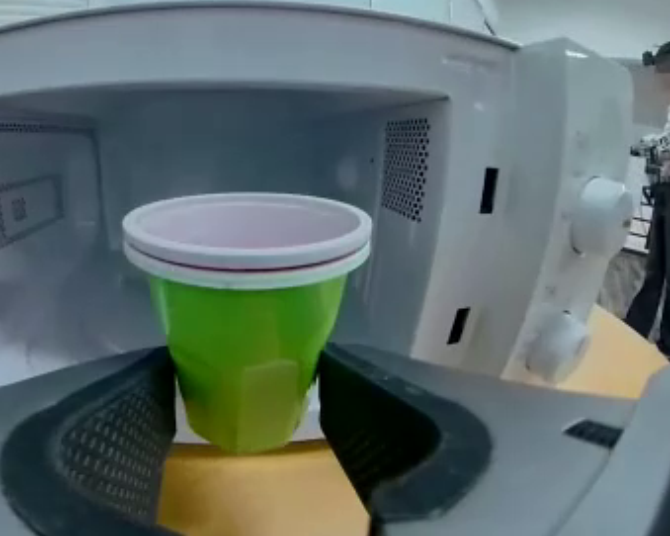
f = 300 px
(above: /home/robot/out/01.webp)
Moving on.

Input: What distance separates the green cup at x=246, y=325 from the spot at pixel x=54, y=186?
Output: about 27.6 centimeters
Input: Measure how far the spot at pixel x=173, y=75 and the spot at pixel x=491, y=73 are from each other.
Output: about 15.5 centimeters
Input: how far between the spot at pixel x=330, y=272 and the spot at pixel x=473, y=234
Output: about 12.5 centimeters
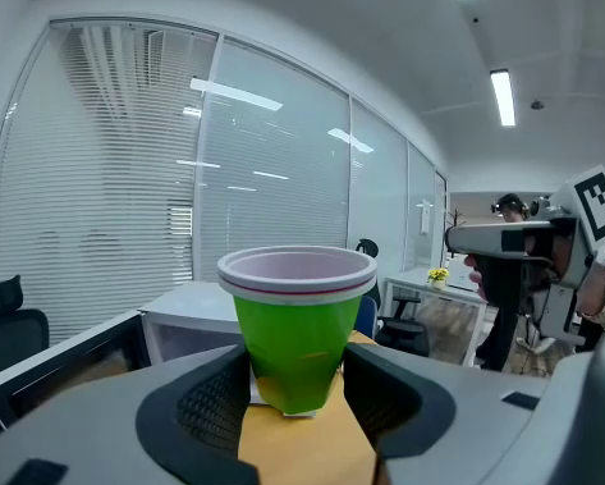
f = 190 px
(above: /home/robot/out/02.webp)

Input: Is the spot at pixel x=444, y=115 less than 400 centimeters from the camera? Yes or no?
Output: yes
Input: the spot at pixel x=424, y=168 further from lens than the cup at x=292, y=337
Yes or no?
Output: yes
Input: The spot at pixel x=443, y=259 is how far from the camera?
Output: about 338.4 centimeters
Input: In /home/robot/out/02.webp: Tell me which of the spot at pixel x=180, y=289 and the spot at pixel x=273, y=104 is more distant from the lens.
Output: the spot at pixel x=273, y=104
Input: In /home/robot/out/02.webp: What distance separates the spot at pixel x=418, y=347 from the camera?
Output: about 118.7 centimeters
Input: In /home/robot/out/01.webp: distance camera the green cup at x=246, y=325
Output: about 7.3 centimeters
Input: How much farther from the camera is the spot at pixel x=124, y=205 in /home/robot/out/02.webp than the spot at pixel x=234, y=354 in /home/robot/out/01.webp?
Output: 59.3 centimeters
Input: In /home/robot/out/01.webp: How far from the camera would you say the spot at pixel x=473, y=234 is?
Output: about 16.9 centimeters
